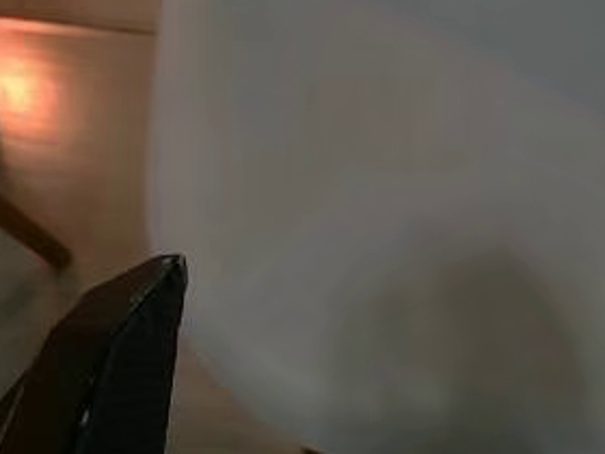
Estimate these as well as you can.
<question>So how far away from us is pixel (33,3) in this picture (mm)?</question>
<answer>1092</answer>
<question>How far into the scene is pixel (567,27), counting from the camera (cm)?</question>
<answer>47.2</answer>
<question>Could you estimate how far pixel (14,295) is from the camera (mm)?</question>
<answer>903</answer>
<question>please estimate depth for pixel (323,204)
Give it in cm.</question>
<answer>43.5</answer>
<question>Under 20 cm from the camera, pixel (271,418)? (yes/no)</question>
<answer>No.</answer>
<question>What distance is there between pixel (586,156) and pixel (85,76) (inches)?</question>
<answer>28.3</answer>
